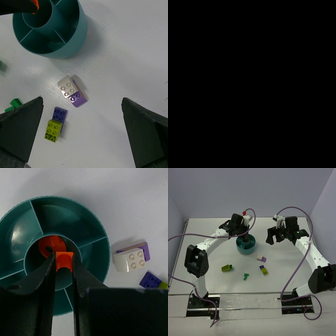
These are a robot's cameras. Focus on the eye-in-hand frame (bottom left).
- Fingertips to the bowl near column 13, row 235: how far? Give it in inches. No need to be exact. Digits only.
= 5
